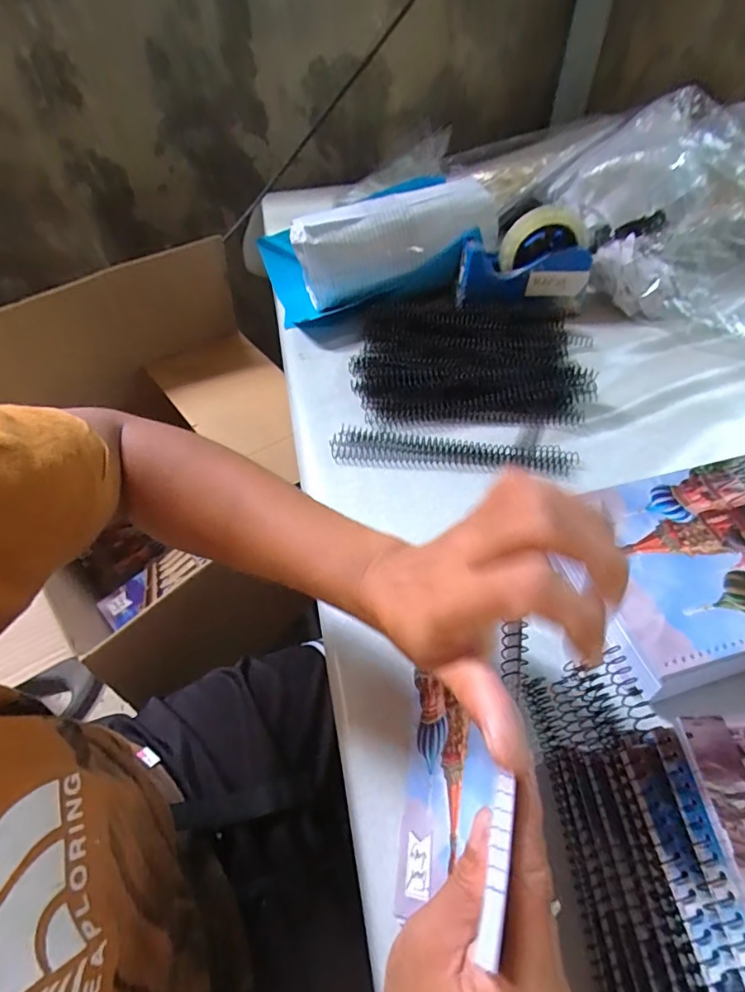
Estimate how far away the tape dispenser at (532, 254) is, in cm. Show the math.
Endpoints: (461, 255), (592, 255)
Real span ≈ 15.8 cm
Span in pixels = 592 - 461 = 131 px
Focal length ≈ 480 px
Distance from the camera = focal length * real span / span in pixels = 480 * 15.8 / 131 = 57.9 cm
